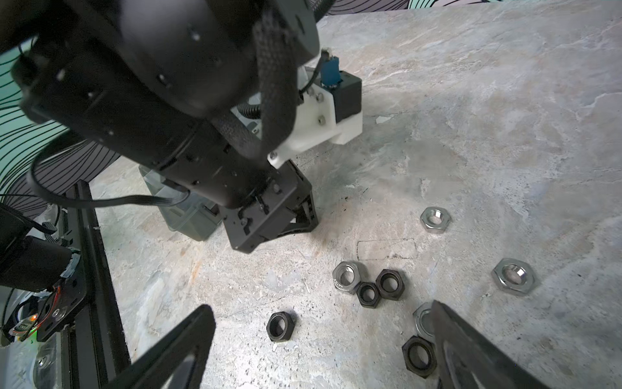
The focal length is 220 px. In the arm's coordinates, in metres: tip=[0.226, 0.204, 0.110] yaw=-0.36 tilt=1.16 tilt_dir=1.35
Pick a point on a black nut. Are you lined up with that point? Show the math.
Black nut: at (279, 331)
Spot straight below the gripper: (358, 343)
Gap right in the image ≈ -0.069 m
Gap up in the image ≈ 0.011 m
Image right, in the arm's axes = (cos(yaw), sin(yaw)) = (cos(-0.36), sin(-0.36)) = (0.936, -0.352)
Image up, in the arm's axes = (-sin(yaw), cos(yaw)) = (0.352, 0.936)
Move = gap right * image right + gap up * image up = -0.069 * (0.936, -0.352) + 0.011 * (0.352, 0.936) = (-0.061, 0.035) m
Goal = tip + move = (0.226, 0.204) + (-0.061, 0.035) = (0.165, 0.239) m
Distance to move = sqrt((-0.061)^2 + 0.035^2) = 0.070 m
Lined up (within 0.02 m)? 0.070 >= 0.02, so no
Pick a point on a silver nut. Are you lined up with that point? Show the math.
Silver nut: at (512, 272)
Spot straight below the gripper: (358, 343)
Gap right in the image ≈ 0.123 m
Gap up in the image ≈ 0.037 m
Image right, in the arm's axes = (cos(yaw), sin(yaw)) = (cos(-0.36), sin(-0.36)) = (0.936, -0.352)
Image up, in the arm's axes = (-sin(yaw), cos(yaw)) = (0.352, 0.936)
Move = gap right * image right + gap up * image up = 0.123 * (0.936, -0.352) + 0.037 * (0.352, 0.936) = (0.128, -0.009) m
Goal = tip + move = (0.226, 0.204) + (0.128, -0.009) = (0.354, 0.195) m
Distance to move = sqrt(0.128^2 + (-0.009)^2) = 0.128 m
Lined up (within 0.02 m)? 0.128 >= 0.02, so no
